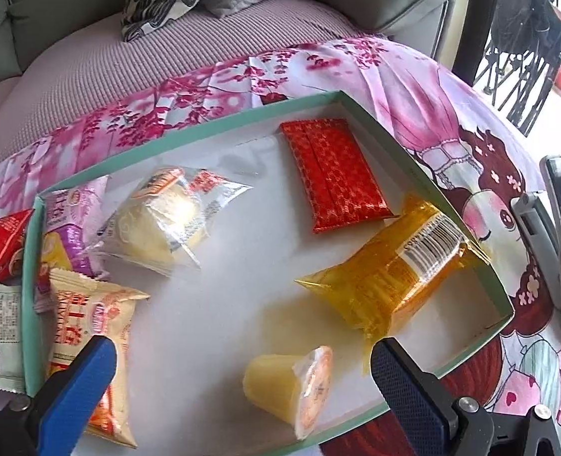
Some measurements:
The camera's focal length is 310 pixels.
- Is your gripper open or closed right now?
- Open
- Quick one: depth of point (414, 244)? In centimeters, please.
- 14.7 centimeters
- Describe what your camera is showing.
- Several packaged snacks are spread around a white tray with a green rim, which rests on a colorful cartoon-patterned cloth.
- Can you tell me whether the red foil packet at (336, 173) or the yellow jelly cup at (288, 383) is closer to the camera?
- the yellow jelly cup
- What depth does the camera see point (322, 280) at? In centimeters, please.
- 16.7 centimeters
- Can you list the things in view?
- Wrapped snacks, jelly cup, green-rimmed tray, patterned cloth, sofa
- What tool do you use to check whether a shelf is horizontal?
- A spirit level
